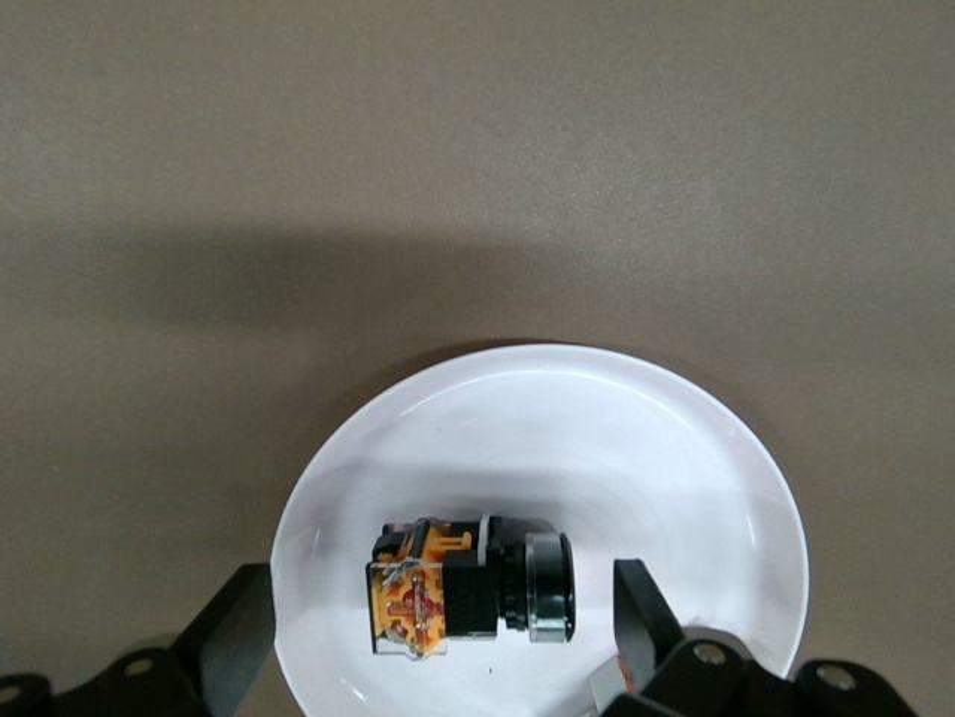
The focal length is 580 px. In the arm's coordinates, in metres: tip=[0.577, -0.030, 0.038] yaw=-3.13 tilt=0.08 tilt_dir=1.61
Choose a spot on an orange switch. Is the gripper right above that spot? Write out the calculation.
Orange switch: at (464, 584)
Spot straight below the gripper: (449, 504)
Gap right in the image ≈ 0.006 m
Gap up in the image ≈ -0.014 m
Image right, in the arm's axes = (cos(yaw), sin(yaw)) = (cos(-3.13), sin(-3.13)) = (-1.000, -0.012)
Image up, in the arm's axes = (-sin(yaw), cos(yaw)) = (0.012, -1.000)
Move = gap right · image right + gap up · image up = 0.006 · (-1.000, -0.012) + (-0.014) · (0.012, -1.000) = (-0.006, 0.014) m
Target = tip + move = (0.577, -0.030) + (-0.006, 0.014) = (0.571, -0.016) m
Length of the move = √((-0.006)² + 0.014²) = 0.015 m
Lined up (within 0.02 m)? 0.015 < 0.02, so yes
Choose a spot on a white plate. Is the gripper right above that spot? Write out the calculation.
White plate: at (599, 433)
Spot straight below the gripper: (449, 504)
Gap right in the image ≈ 0.052 m
Gap up in the image ≈ 0.026 m
Image right, in the arm's axes = (cos(yaw), sin(yaw)) = (cos(-3.13), sin(-3.13)) = (-1.000, -0.012)
Image up, in the arm's axes = (-sin(yaw), cos(yaw)) = (0.012, -1.000)
Move = gap right · image right + gap up · image up = 0.052 · (-1.000, -0.012) + 0.026 · (0.012, -1.000) = (-0.052, -0.027) m
Target = tip + move = (0.577, -0.030) + (-0.052, -0.027) = (0.525, -0.057) m
Length of the move = √((-0.052)² + (-0.027)²) = 0.059 m
Lined up (within 0.02 m)? 0.059 ≥ 0.02, so no
